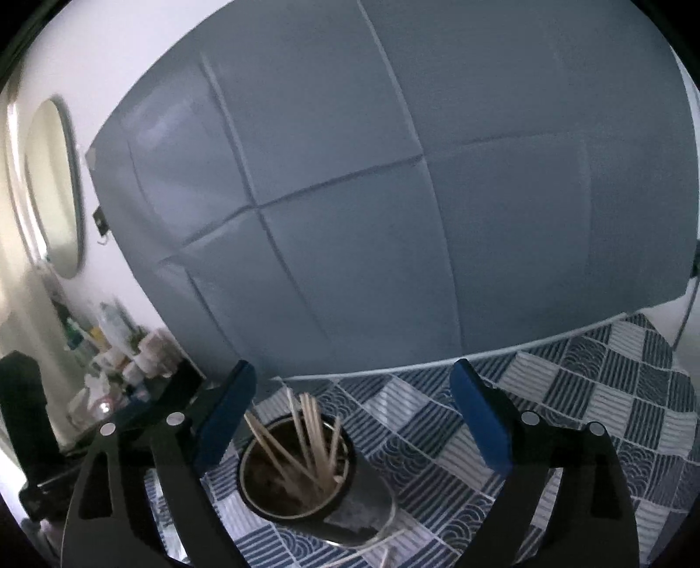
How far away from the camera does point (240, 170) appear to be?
0.295 metres

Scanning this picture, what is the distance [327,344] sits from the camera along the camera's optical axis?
1.418 ft

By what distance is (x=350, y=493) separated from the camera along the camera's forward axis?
0.525 feet

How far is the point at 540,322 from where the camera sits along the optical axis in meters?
0.337

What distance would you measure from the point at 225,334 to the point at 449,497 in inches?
17.97

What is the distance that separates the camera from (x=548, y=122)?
0.193 meters

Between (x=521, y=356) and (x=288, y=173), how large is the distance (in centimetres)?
42.9

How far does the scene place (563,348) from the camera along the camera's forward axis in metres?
0.325

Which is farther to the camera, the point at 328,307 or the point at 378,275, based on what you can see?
the point at 328,307

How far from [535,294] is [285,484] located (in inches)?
15.15

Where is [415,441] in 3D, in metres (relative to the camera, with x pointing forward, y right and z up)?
(0.318, 0.091, -0.204)

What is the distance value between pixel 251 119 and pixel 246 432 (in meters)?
0.492

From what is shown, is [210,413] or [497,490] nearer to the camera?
[210,413]

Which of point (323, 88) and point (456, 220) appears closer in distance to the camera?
point (323, 88)

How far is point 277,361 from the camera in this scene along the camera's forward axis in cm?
48.4

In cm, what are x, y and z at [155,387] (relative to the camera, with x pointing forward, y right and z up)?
(49.3, -46.1, -23.2)

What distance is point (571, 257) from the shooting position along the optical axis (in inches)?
10.67

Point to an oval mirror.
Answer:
[50,188]
